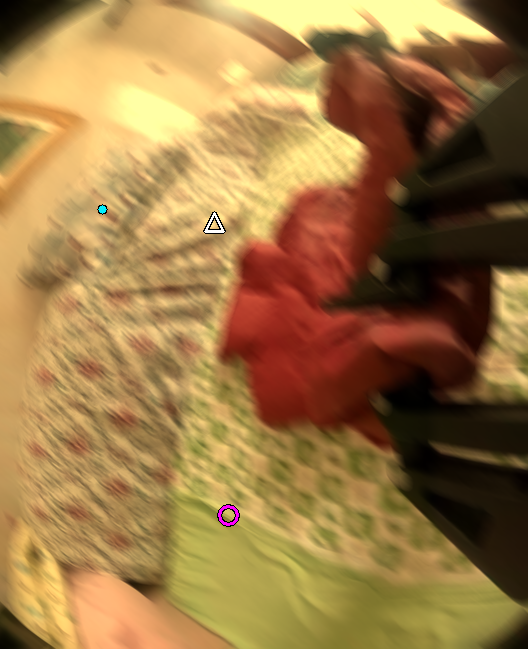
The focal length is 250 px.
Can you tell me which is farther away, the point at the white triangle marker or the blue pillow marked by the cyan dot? The point at the white triangle marker.
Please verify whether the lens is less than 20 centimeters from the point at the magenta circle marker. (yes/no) No.
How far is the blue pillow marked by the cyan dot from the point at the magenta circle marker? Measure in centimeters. ~70.5 centimeters.
